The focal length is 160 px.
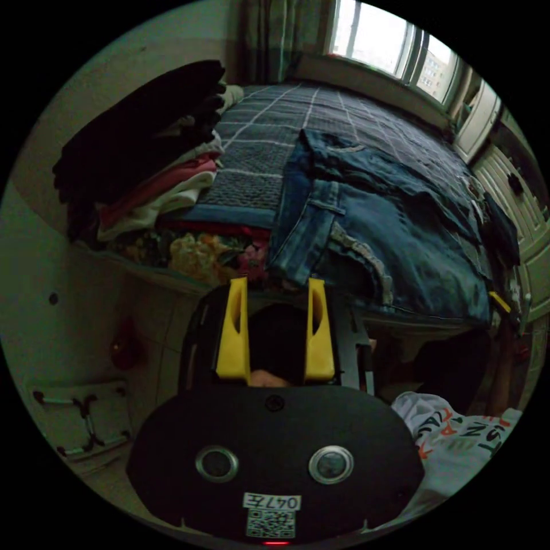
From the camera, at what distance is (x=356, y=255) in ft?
0.96

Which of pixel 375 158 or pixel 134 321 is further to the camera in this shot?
pixel 134 321

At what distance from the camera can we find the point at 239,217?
12.41 inches

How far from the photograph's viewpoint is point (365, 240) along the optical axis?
298mm

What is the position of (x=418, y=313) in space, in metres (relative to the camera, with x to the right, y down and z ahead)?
(0.345, 0.081, 0.300)

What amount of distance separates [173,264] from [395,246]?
51.8 centimetres

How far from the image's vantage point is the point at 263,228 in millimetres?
308

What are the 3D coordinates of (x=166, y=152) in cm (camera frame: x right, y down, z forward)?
(-25.3, -29.0, 24.5)

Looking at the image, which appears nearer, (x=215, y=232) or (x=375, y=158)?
(x=215, y=232)

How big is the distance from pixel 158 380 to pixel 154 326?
1.257 feet

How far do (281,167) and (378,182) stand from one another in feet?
0.93

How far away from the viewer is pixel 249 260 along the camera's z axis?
0.31 m

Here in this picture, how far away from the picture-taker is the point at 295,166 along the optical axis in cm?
35.5

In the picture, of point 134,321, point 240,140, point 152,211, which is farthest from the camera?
point 134,321

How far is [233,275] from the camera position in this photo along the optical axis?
0.32m

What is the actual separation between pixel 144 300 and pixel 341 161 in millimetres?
1430

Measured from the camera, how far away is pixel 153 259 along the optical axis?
332 millimetres

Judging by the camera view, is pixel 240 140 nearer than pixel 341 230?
No

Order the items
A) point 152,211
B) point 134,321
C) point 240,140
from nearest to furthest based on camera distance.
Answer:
point 152,211, point 240,140, point 134,321

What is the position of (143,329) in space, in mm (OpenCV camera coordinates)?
(-985, 367, 912)

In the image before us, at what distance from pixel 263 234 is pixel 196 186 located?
0.21 meters

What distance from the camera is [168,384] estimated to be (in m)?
0.81

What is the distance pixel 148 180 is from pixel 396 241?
1.966ft
